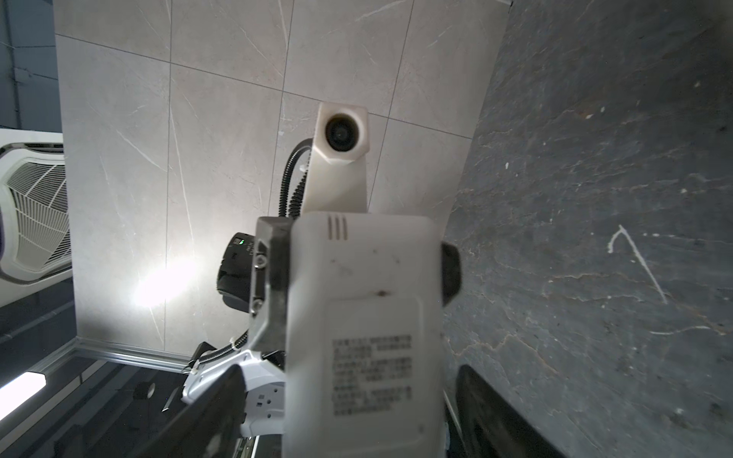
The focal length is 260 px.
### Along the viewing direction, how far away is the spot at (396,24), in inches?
It's roughly 22.0 in from the lens.

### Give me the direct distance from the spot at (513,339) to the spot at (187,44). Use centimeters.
Around 80.2 cm, point to point.

